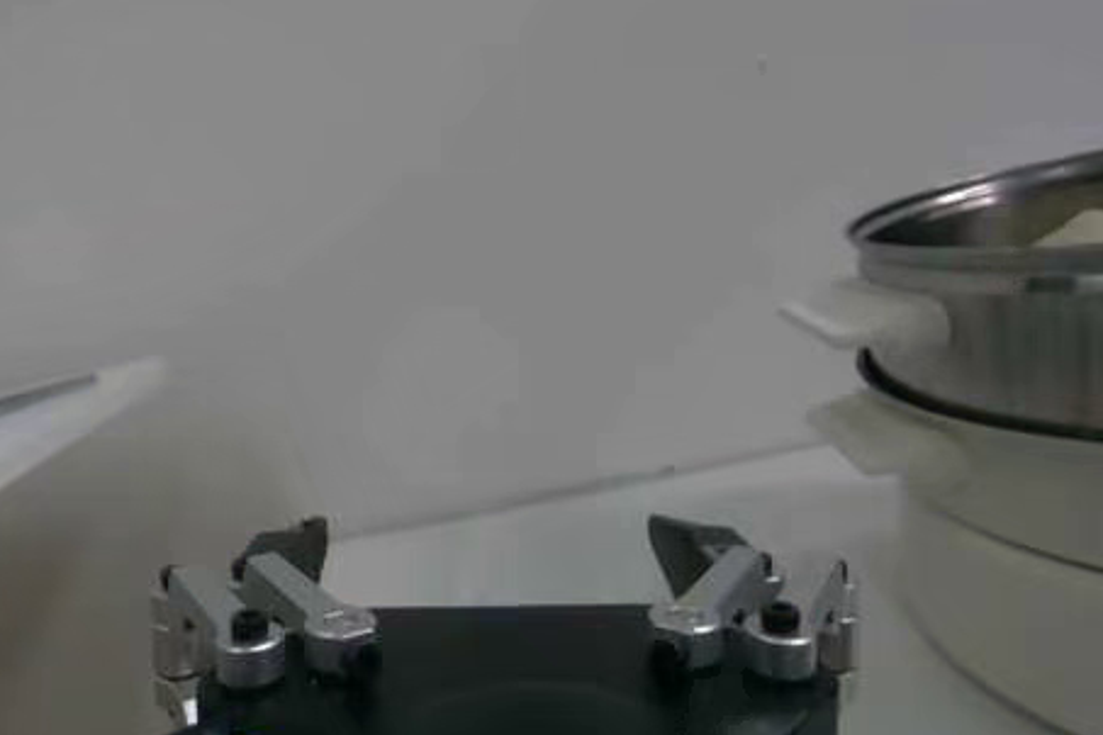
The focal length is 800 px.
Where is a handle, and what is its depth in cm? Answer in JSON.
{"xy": [860, 315], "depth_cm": 34.6}
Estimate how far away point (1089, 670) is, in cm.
31.0
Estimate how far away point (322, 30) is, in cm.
61.5
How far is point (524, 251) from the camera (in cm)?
65.7
